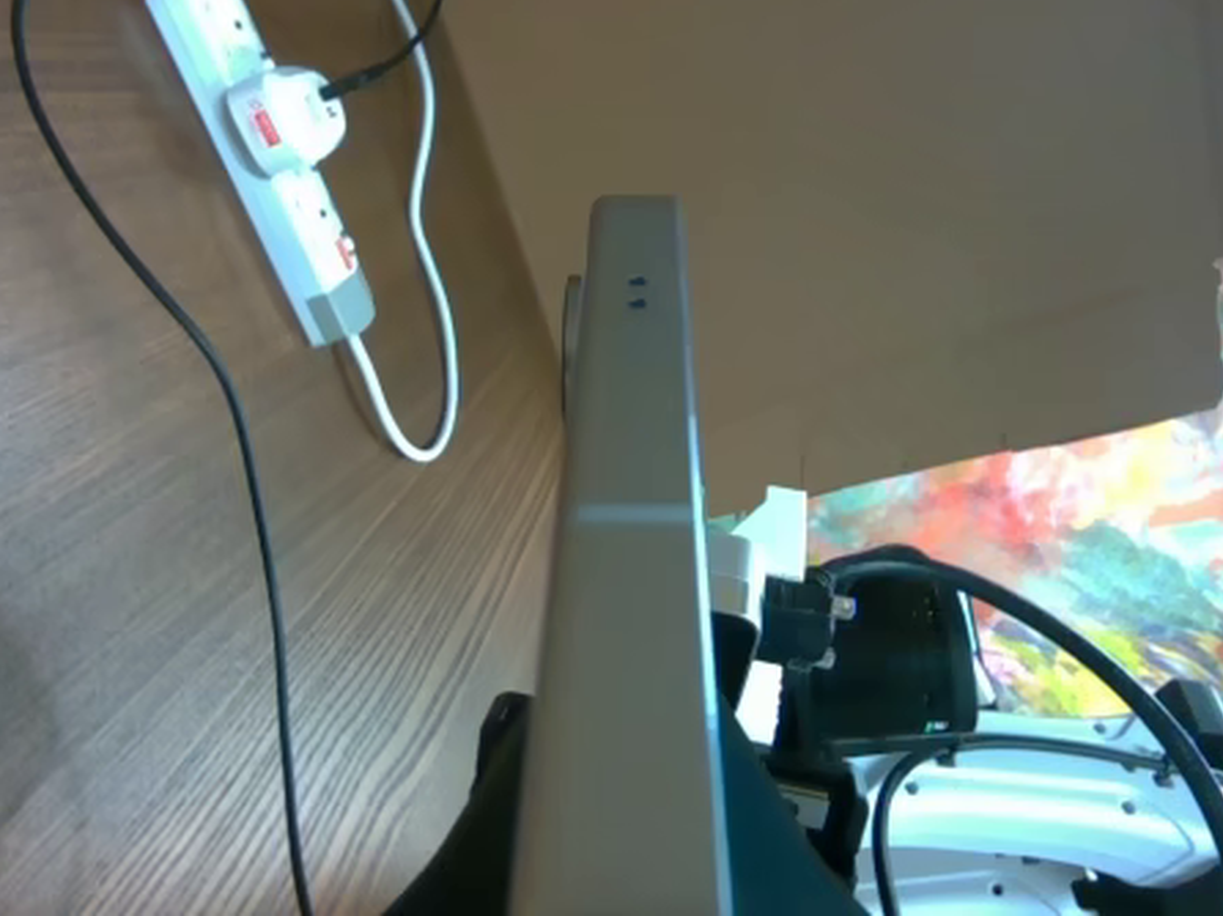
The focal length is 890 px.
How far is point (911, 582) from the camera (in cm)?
29.6
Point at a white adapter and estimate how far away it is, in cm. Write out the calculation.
Location: (272, 122)
Edges: (227, 174), (344, 119)
Size in pixels = sqrt((344 - 227)**2 + (174 - 119)**2) = 129 px
True size ~ 6.9 cm
Depth = focal length * true size / size in pixels = 890 * 6.9 / 129 = 47.6 cm
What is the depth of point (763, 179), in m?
0.85
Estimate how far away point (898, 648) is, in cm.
28.5
